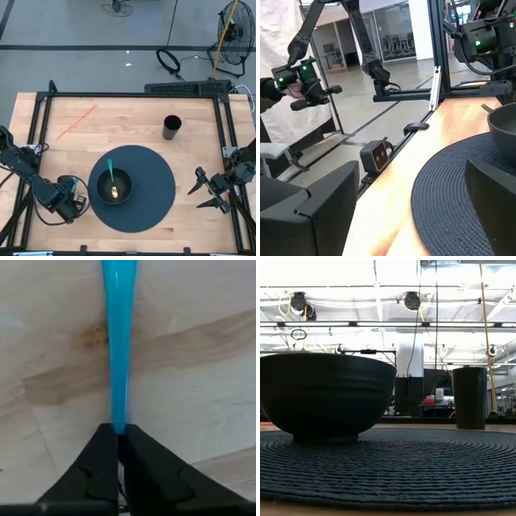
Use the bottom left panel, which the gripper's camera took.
- For the light blue utensil @ (115, 309) and the spot at pixel (80, 478), whose distance to the camera is larger?
- the light blue utensil @ (115, 309)
- How far is it from the spot at pixel (151, 411) over to the light blue utensil @ (115, 309)?
- 37 mm
- Please tell me the depth of the spot at pixel (150, 385) as seen from the camera.
- 108 mm
